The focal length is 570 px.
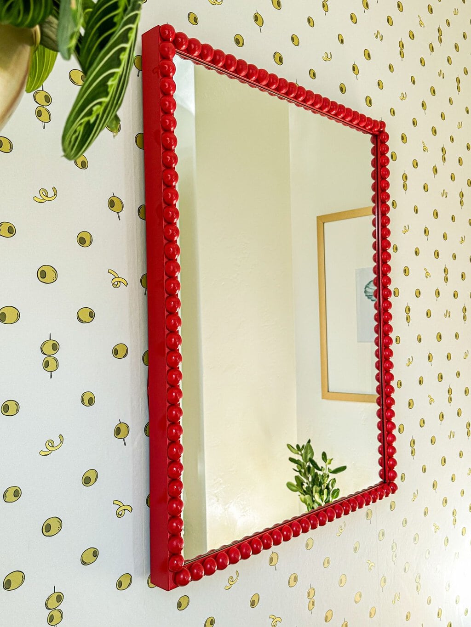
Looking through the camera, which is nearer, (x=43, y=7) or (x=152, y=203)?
(x=43, y=7)

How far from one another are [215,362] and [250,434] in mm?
140

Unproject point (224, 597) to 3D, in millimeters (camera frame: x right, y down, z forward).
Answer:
(-18, 451, 904)

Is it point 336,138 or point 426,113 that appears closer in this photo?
point 336,138

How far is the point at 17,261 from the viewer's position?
689mm

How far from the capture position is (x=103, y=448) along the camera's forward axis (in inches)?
29.8

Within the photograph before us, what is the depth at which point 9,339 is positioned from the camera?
68cm

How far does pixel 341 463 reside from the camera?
111 centimetres

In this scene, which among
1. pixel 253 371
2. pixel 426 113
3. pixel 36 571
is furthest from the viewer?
pixel 426 113

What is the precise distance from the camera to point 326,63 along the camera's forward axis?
1161 millimetres

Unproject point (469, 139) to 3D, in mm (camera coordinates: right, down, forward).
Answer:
(692, -514, 1688)

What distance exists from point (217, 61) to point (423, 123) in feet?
2.59

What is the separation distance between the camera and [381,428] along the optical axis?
1.20m

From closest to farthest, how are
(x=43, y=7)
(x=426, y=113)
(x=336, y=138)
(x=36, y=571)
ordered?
(x=43, y=7), (x=36, y=571), (x=336, y=138), (x=426, y=113)

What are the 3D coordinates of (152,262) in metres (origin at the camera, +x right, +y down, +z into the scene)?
(-0.12, -0.07, 0.81)

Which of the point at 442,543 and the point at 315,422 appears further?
the point at 442,543

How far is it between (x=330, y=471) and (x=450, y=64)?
1.21m

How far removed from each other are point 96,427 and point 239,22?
27.8 inches

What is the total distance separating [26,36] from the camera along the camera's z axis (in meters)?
0.29

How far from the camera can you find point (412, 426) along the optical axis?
1.37 metres

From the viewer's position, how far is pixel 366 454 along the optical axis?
3.84ft

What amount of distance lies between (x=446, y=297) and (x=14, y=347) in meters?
1.20

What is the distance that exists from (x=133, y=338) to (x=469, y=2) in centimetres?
160
